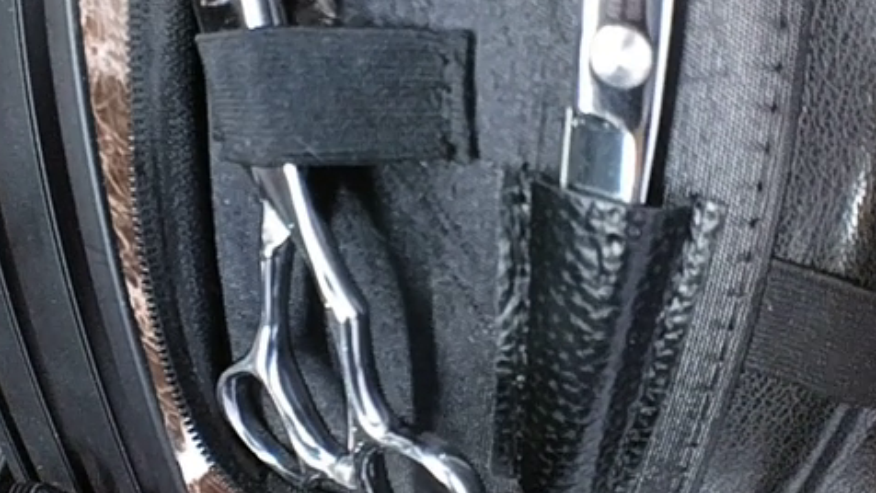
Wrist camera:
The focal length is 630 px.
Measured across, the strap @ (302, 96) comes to 0.018 m.
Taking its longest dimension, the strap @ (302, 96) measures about 0.037 m.
